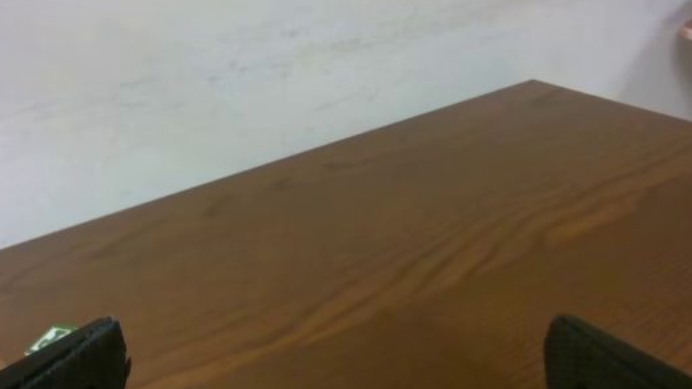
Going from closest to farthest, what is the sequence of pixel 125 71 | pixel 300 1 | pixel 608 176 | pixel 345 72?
1. pixel 608 176
2. pixel 125 71
3. pixel 300 1
4. pixel 345 72

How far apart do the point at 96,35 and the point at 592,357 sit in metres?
0.606

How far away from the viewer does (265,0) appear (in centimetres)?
56.4

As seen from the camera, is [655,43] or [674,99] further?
[674,99]

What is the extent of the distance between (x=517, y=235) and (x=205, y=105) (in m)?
0.429

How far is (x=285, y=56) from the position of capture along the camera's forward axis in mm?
599

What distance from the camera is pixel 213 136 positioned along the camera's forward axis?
60.8 centimetres

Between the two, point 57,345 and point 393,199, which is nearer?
point 57,345

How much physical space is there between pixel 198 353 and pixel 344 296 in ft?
0.408

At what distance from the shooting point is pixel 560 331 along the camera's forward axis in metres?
0.091

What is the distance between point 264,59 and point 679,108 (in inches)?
32.61

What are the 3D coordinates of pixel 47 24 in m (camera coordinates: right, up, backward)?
(-0.358, 0.204, -0.497)

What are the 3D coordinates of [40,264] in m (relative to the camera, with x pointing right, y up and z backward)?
(-0.368, -0.084, -0.503)

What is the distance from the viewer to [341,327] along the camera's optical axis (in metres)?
0.336

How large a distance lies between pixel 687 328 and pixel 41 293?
0.571 m

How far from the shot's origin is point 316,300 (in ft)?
1.202

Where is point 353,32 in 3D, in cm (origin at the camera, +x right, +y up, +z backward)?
(1.0, 23.1, -61.6)

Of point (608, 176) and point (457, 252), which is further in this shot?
point (608, 176)

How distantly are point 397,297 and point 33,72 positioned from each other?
1.672ft

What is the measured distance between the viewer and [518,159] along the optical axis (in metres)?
0.509

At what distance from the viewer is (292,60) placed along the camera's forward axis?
0.604 meters

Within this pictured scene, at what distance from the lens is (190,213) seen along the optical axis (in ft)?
1.785

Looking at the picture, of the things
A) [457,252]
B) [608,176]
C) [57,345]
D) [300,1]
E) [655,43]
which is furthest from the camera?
[655,43]
